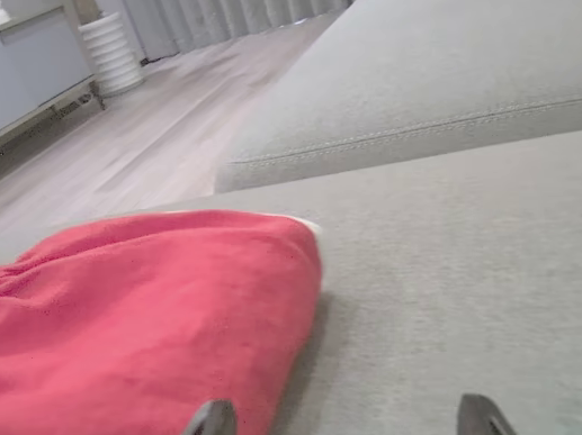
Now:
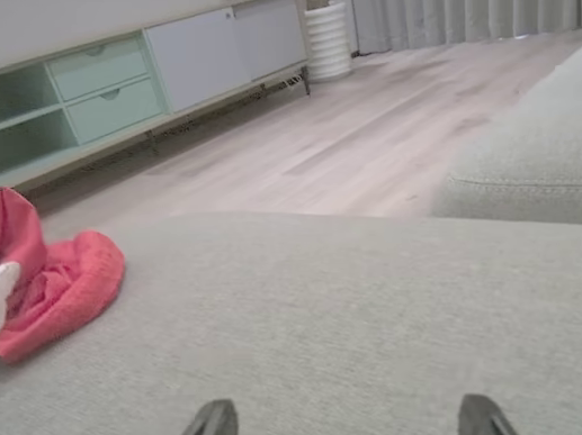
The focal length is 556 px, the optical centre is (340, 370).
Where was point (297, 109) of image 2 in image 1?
[96, 126]
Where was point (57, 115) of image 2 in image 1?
out of view
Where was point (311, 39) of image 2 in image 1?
[92, 54]
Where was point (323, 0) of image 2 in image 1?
[95, 12]
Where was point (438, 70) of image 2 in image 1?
[229, 65]
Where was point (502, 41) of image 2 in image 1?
[283, 27]
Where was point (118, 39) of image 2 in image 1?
out of view
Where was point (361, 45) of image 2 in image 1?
[148, 52]
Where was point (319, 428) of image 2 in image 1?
hidden
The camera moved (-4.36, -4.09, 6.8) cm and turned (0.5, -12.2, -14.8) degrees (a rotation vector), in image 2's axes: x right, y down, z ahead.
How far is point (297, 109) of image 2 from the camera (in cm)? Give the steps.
Match in image 1: (96, 126)
Lens distortion: small
Corrected for the turn = (96, 126) rotated by (-0.5, 12.2, 14.8) degrees = (290, 108)
Parallax in x = 290 - 297 = -7 px, too small to triangulate
Depth ~ 270.1 cm
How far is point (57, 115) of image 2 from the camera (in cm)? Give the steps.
Match in image 1: out of view, so can't triangulate
Depth ~ 200.0 cm
